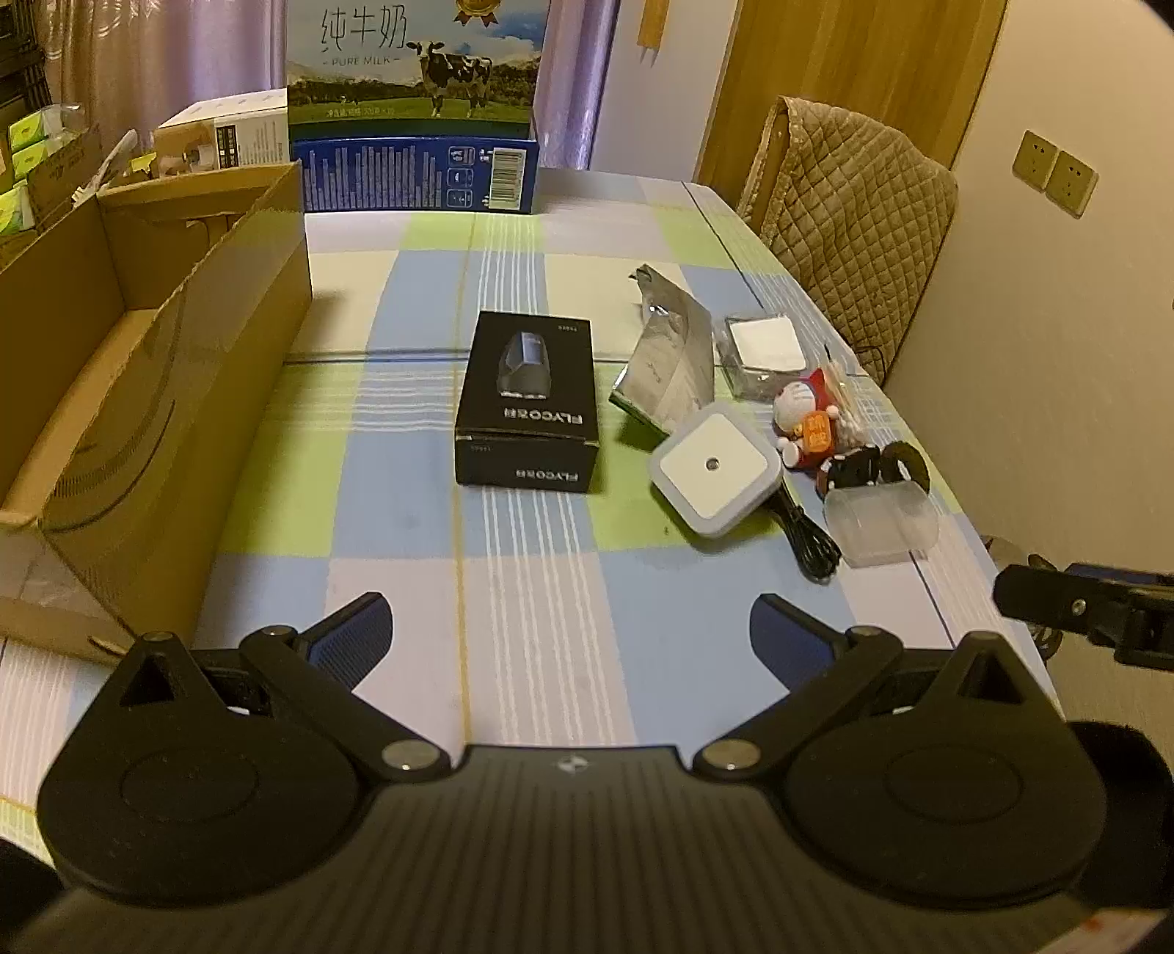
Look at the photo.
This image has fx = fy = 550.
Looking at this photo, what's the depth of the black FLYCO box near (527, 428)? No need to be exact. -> 292 mm
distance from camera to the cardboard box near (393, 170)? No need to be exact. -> 517 mm
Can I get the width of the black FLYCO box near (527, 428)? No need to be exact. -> 77 mm
